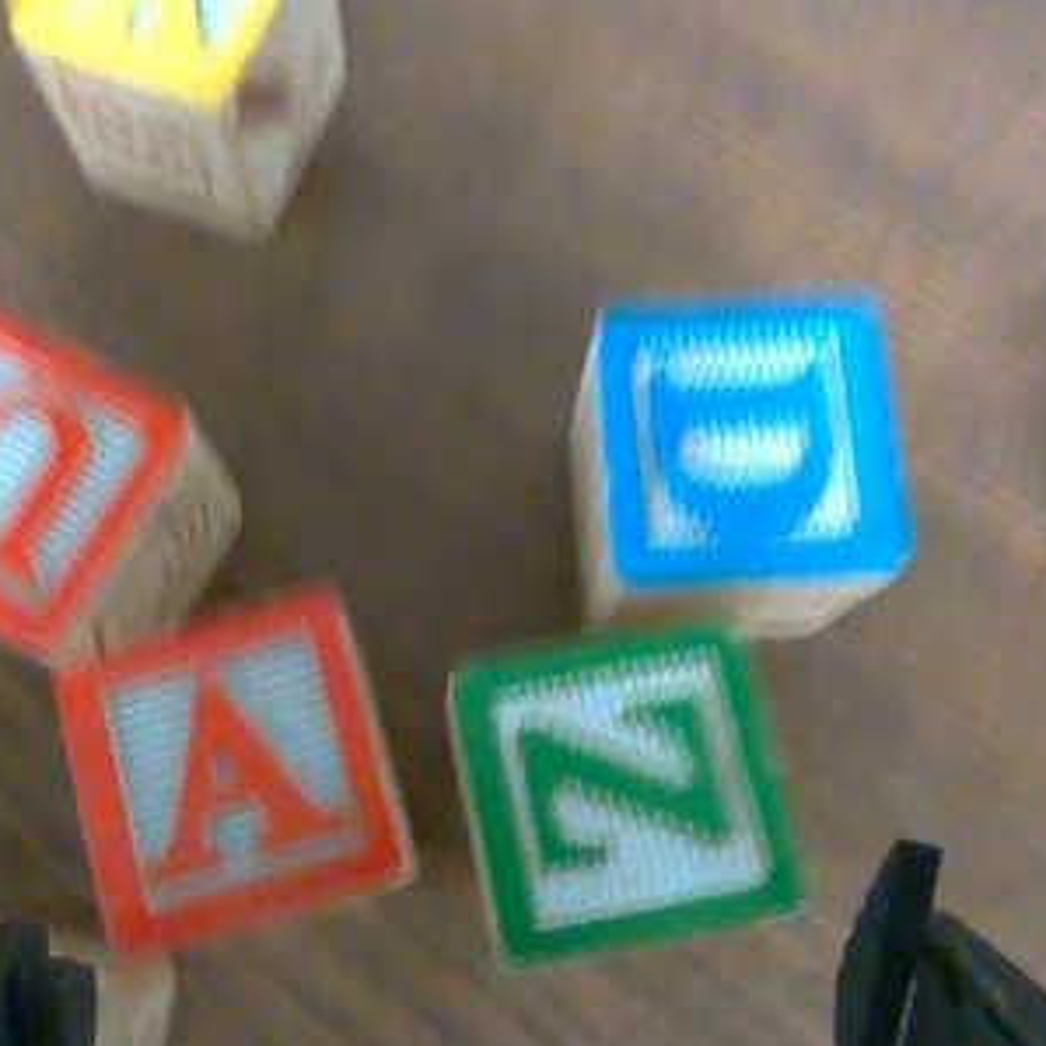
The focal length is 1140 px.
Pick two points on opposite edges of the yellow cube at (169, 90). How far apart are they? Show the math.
True size ≈ 4.1 cm
Edge pixels: (43, 90), (341, 90)
Apparent size = 341 − 43 = 298 px
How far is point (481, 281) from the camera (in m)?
0.158
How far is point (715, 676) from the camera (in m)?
0.114
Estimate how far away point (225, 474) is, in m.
0.138
